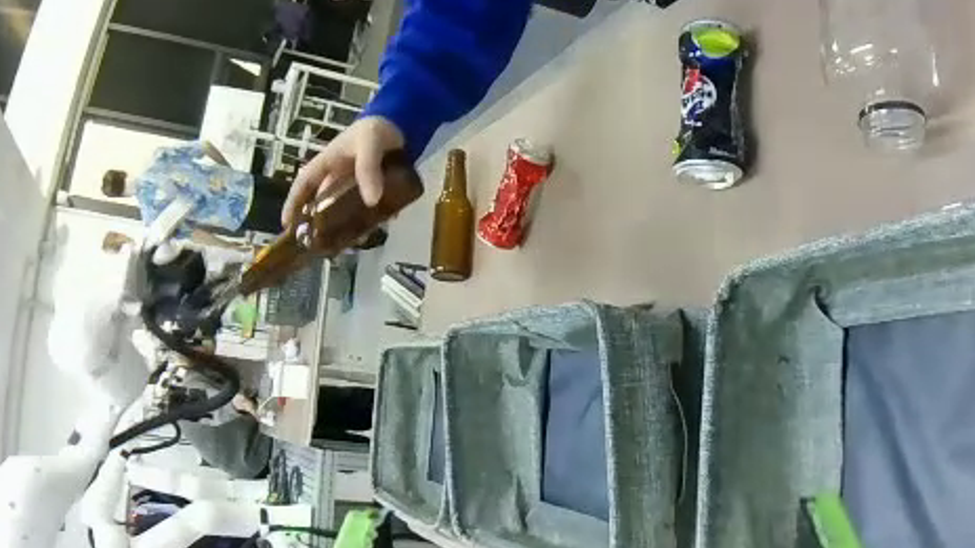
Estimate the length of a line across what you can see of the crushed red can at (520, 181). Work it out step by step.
True size ~ 12.9 cm
Endpoints: (495, 246), (535, 145)
Size in pixels = sqrt((535 - 495)**2 + (246 - 145)**2) = 109 px
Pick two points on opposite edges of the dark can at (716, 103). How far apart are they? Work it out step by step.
True size ~ 4.4 cm
Endpoints: (681, 103), (738, 103)
Size in pixels = 738 - 681 = 57 px
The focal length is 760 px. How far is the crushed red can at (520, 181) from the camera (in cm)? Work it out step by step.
Depth = focal length * true size / size in pixels = 760 * 12.9 / 109 = 89.9 cm
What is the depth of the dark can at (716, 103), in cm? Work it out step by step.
Depth = focal length * true size / size in pixels = 760 * 4.4 / 57 = 58.7 cm
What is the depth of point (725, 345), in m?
0.457
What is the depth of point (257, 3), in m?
6.049
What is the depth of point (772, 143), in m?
0.557
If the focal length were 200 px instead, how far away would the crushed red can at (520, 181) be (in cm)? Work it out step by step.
Depth = focal length * true size / size in pixels = 200 * 12.9 / 109 = 23.7 cm
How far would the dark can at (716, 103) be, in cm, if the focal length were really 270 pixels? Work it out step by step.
Depth = focal length * true size / size in pixels = 270 * 4.4 / 57 = 20.8 cm
